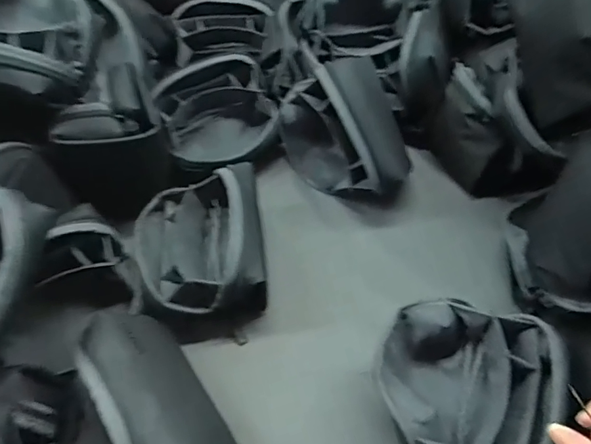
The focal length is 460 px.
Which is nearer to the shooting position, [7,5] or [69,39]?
[69,39]

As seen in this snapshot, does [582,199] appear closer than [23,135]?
Yes

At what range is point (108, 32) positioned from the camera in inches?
25.37

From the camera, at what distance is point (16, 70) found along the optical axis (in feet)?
1.472

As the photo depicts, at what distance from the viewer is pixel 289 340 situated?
0.525m

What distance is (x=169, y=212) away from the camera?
22.47 inches

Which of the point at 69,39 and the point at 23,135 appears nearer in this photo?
the point at 69,39

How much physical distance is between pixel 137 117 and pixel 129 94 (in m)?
0.028

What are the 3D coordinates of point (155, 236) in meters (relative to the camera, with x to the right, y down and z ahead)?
(-0.168, 0.017, 0.553)

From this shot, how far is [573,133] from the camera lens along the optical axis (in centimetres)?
45.8

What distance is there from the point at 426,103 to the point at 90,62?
1.406 ft

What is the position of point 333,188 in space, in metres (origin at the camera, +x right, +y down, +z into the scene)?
(0.052, -0.045, 0.624)

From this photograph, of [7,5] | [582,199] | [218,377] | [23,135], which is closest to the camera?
[582,199]

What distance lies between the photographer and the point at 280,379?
0.510 metres

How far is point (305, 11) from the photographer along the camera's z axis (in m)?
0.638

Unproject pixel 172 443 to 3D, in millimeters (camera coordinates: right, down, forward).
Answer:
(-95, 170, 352)

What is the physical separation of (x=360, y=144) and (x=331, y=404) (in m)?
0.292

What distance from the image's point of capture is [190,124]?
683 mm

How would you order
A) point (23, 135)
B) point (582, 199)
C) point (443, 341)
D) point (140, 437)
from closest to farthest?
point (140, 437)
point (582, 199)
point (443, 341)
point (23, 135)

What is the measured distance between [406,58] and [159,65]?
1.308 feet

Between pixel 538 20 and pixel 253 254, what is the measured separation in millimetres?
362

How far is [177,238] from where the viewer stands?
0.544 meters

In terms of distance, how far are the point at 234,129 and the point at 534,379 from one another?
1.602ft
